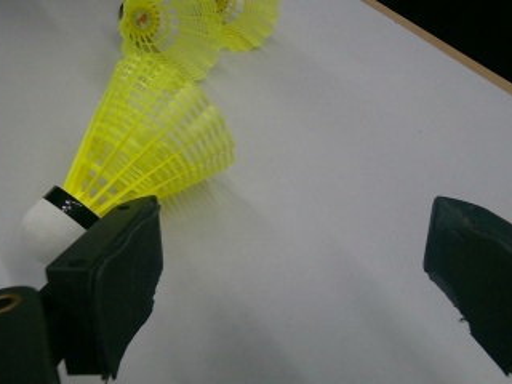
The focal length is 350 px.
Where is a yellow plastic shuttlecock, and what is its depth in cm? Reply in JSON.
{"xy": [170, 28], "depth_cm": 22.7}
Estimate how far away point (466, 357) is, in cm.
14.9
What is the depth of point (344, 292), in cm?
15.6
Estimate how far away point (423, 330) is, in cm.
15.3
